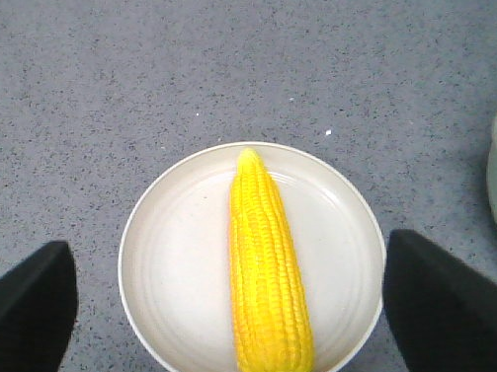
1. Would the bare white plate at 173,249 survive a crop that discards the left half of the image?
No.
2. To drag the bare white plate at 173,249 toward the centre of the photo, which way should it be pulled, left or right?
Right.
